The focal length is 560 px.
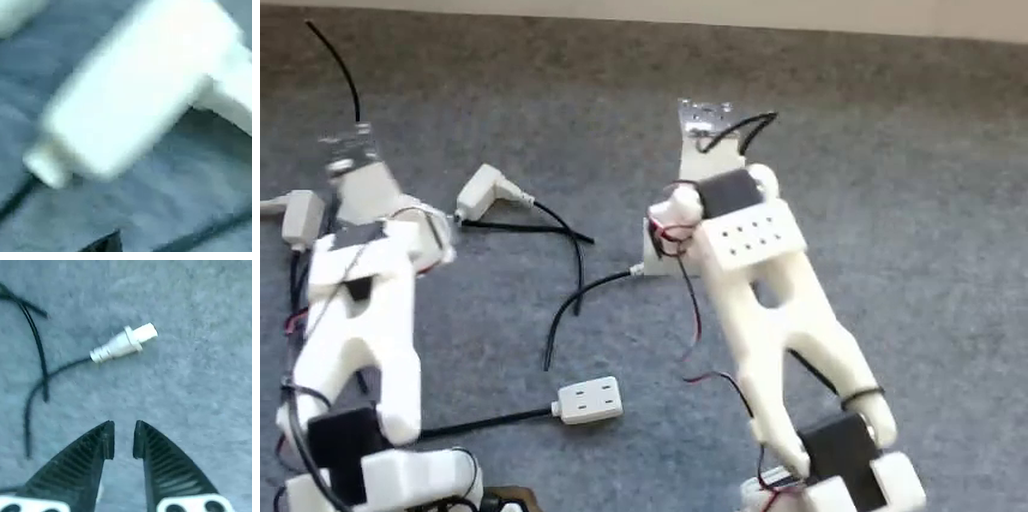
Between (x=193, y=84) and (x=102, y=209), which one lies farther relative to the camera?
(x=102, y=209)

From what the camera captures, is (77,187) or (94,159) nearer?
(94,159)

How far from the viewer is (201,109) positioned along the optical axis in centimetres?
15.5

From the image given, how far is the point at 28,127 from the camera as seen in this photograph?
0.154 metres

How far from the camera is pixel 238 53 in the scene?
5.34 inches

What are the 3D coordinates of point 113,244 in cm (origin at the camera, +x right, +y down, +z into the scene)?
(-0.3, 2.6, 12.1)

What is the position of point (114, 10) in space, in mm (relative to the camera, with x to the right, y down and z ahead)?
(-3, -31, 158)

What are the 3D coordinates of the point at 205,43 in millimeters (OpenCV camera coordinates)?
(18, -19, 129)

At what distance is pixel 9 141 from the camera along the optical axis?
0.154 metres

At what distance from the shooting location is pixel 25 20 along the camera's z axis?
155 millimetres

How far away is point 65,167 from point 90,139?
0.018 m

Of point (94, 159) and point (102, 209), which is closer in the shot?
point (94, 159)

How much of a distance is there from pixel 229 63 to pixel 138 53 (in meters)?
0.022

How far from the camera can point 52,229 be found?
0.152 metres

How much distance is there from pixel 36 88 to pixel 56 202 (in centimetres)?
3.1

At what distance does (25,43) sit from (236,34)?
0.188ft

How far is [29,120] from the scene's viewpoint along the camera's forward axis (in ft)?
0.507

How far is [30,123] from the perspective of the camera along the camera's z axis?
0.507 feet

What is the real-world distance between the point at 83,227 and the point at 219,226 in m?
0.037

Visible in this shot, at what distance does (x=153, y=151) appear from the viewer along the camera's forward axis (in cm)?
15.4
